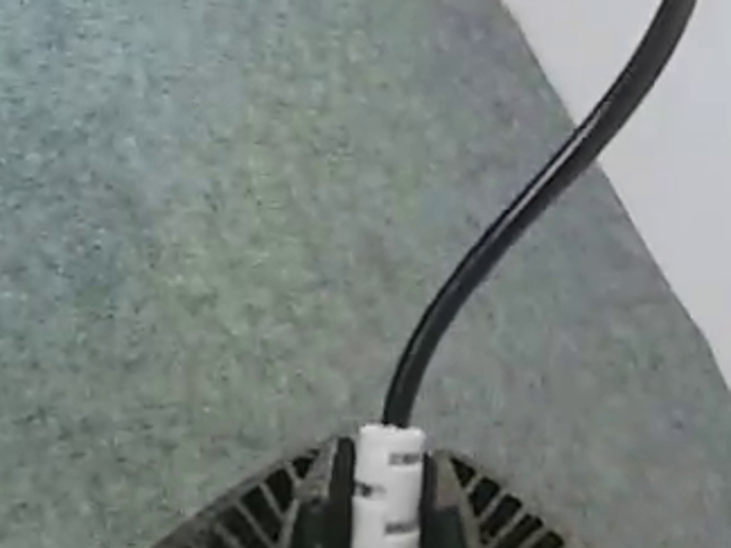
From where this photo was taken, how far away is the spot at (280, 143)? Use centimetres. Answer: 52.8 centimetres.
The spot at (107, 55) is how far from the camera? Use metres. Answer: Its depth is about 0.515 metres.
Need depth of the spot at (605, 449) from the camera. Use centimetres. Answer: That's 49.6 centimetres.
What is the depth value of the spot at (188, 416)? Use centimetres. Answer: About 41.8 centimetres.
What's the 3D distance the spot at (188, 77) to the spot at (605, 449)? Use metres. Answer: Best guess: 0.282 metres.
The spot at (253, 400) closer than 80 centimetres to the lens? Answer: Yep.
